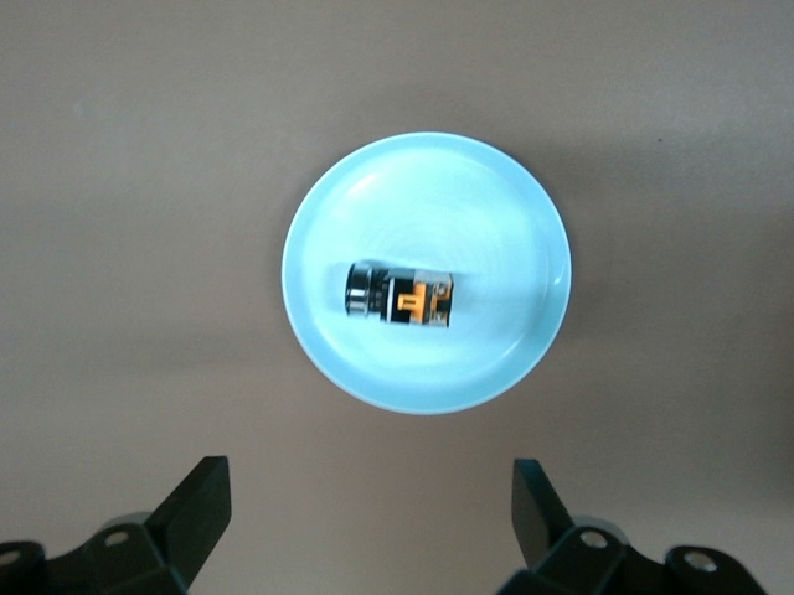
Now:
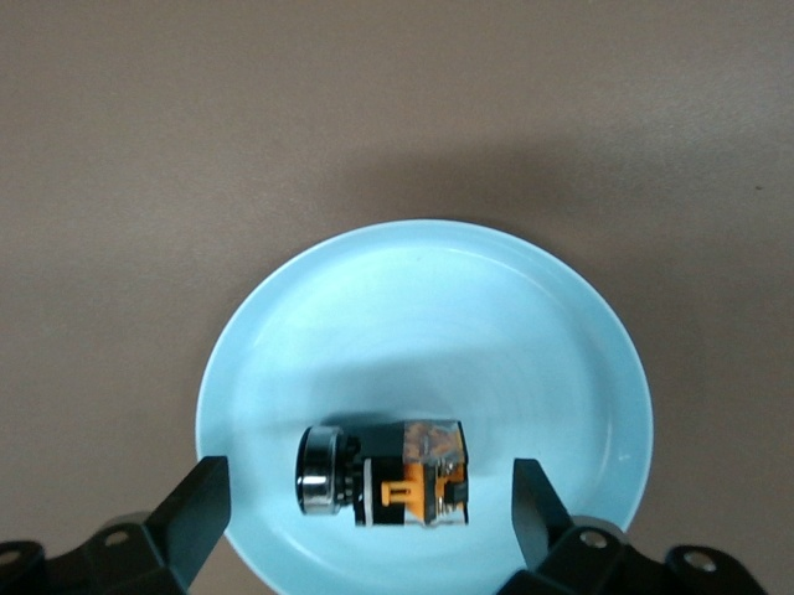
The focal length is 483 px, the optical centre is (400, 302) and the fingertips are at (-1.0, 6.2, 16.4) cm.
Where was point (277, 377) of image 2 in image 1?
[334, 235]
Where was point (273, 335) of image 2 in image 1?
[335, 205]
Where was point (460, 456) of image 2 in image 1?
[449, 284]
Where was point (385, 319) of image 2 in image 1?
[406, 199]
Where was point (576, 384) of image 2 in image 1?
[526, 250]
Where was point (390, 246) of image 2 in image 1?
[411, 150]
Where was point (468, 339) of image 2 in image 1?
[458, 215]
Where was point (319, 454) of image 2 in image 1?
[361, 278]
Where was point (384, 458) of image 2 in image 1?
[402, 279]
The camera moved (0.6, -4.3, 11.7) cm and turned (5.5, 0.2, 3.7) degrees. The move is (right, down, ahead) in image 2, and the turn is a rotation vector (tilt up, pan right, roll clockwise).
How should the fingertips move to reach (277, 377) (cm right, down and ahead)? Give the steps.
In image 1: (334, 235)
Lens distortion: small
Without the rotation = (334, 235) rotated by (-5.5, -0.2, -3.7) degrees = (330, 286)
Disparity in y = 286 − 377 = -91 px
Pixels from centre = 286 − 302 = -16 px
Depth = (focal length × move down − pixels from centre × move ahead) ÷ disparity = (483 × (-4.3) − (-16) × 11.7) ÷ (-91) = (-2076.9 − (-187.2)) ÷ (-91) = -1889.7 ÷ (-91) = 20.8 cm
Right of the camera = (x − centre x) × depth ÷ focal length = (277 − 400) × 20.8 ÷ 483 = -5.3 cm
Down from the camera = (y − centre y) × depth ÷ focal length = (377 − 302) × 20.8 ÷ 483 = 3.2 cm
Offset = (right, down, depth) − fingertips = (-5.3, 3.2, 20.8) − (-1.0, 6.2, 16.4) = (-4.3, -3.0, 4.4) cm
Between the fingers? no
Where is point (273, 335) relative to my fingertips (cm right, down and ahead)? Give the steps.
In image 1: (335, 205)
Lens distortion: small
Without the rotation = (335, 205) rotated by (-5.5, -0.2, -3.7) degrees = (330, 257)
Disparity in y = 257 − 335 = -78 px
Pixels from centre = 257 − 302 = -45 px
Depth = (focal length × move down − pixels from centre × move ahead) ÷ disparity = (483 × (-4.3) − (-45) × 11.7) ÷ (-78) = (-2076.9 − (-526.5)) ÷ (-78) = -1550.4 ÷ (-78) = 19.9 cm
Right of the camera = (x − centre x) × depth ÷ focal length = (273 − 400) × 19.9 ÷ 483 = -5.2 cm
Down from the camera = (y − centre y) × depth ÷ focal length = (335 − 302) × 19.9 ÷ 483 = 1.4 cm
Offset = (right, down, depth) − fingertips = (-5.2, 1.4, 19.9) − (-1.0, 6.2, 16.4) = (-4.2, -4.8, 3.5) cm
Between the fingers? no
